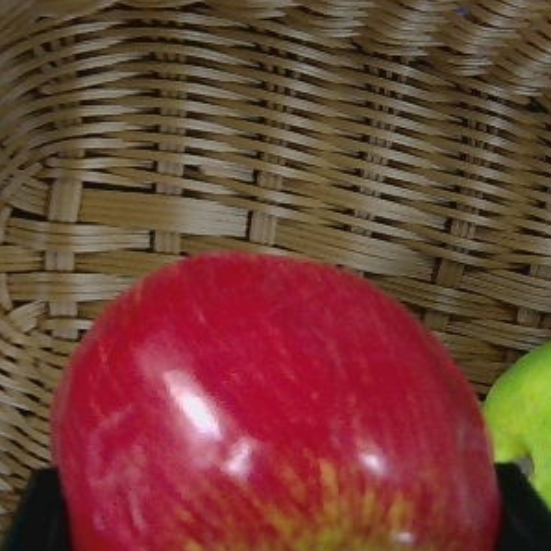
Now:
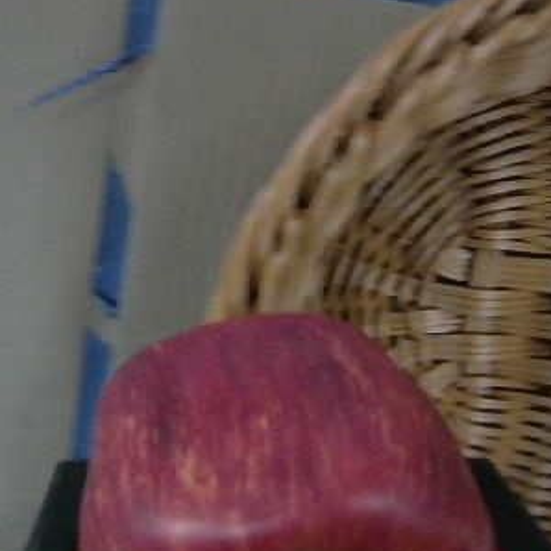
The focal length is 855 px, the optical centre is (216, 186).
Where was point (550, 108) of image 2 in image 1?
[125, 28]
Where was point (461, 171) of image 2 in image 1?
[29, 92]
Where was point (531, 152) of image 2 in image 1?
[109, 75]
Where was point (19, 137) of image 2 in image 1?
out of view
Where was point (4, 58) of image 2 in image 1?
out of view
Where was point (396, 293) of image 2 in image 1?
out of view
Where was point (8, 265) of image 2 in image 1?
out of view
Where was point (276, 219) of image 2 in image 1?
out of view
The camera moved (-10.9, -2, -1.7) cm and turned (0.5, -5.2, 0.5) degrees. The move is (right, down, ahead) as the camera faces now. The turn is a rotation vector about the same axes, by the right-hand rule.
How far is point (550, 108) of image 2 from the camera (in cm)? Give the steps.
Same point in image 1: (125, 28)
Lens distortion: small
With the camera's turn undone = (125, 28) rotated by (-0.5, 5.2, -0.5) degrees = (202, 37)
Shift in x = 202 - 550 = -348 px
Pixels from centre = 202 - 216 = -14 px
Depth = (focal length * move right - pixels from centre * move ahead) / shift = (855 * (-10.9) - (-14) * (-1.7)) / (-348) = (-9319.5 - 23.8) / (-348) = -9343.3 / (-348) = 26.8 cm
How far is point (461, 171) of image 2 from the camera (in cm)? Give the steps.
Same point in image 1: (29, 92)
Lens distortion: small
With the camera's turn undone = (29, 92) rotated by (-0.5, 5.2, -0.5) degrees = (108, 102)
Shift in x = 108 - 461 = -353 px
Pixels from centre = 108 - 216 = -108 px
Depth = (focal length * move right - pixels from centre * move ahead) / shift = (855 * (-10.9) - (-108) * (-1.7)) / (-353) = (-9319.5 - 183.6) / (-353) = -9503.1 / (-353) = 26.9 cm
